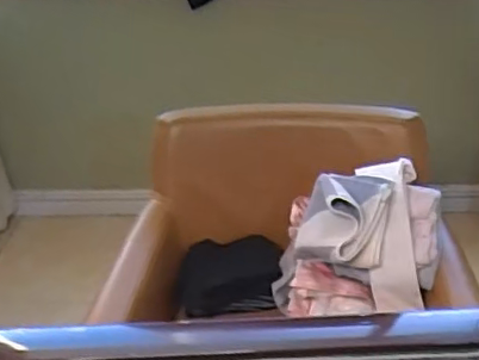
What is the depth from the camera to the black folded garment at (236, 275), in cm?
144.5
